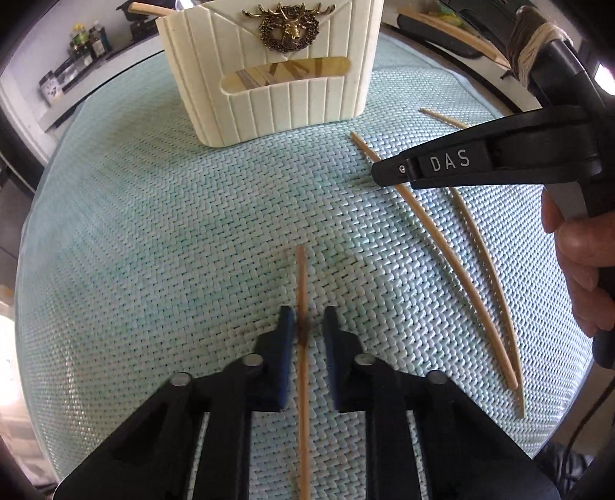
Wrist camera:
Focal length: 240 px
**distance camera the woven pale-green mat at (153, 250)
Reply in plain English.**
Around 14.5 cm.

**Give me the range from the camera to the surface at (141, 143). Reply in plain English.**
Its depth is about 19.3 cm.

**How far does the surface at (406, 370) lie from the point of view of this shot? Reply in plain English.**
11.4 cm.

**Which lies at a shorter distance from the camera: the surface at (204, 140) or the chopstick at (302, 346)? Reply in plain English.**
The chopstick at (302, 346) is closer.

